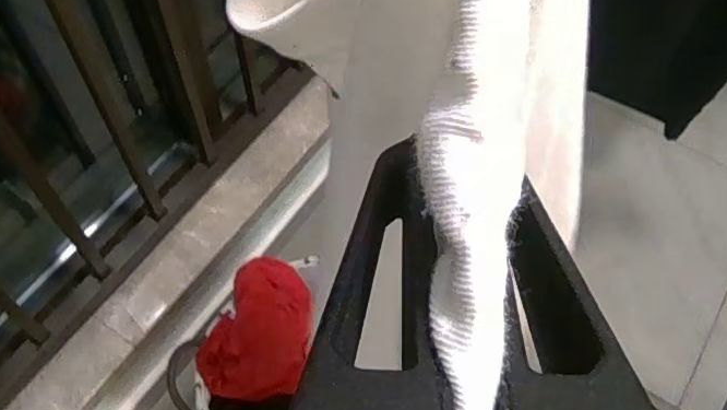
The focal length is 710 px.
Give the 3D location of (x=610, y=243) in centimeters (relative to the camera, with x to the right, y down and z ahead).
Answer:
(49.0, 7.5, 139.0)

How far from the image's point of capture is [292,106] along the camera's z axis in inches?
49.69

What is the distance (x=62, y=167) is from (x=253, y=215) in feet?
1.047

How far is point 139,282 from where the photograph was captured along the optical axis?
1.106 meters

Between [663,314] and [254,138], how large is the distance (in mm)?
823

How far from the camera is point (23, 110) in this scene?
849mm

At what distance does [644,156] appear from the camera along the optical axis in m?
1.484

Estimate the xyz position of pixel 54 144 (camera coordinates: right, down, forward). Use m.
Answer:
(-0.396, -0.077, 0.919)

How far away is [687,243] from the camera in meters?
1.400

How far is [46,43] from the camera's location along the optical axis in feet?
2.692

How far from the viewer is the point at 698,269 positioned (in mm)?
1372

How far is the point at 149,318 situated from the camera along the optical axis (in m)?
1.083

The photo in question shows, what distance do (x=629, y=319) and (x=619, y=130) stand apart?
42.5cm

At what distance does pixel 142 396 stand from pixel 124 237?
296 millimetres

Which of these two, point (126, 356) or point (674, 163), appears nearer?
point (126, 356)

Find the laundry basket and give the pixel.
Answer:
(197, 409)
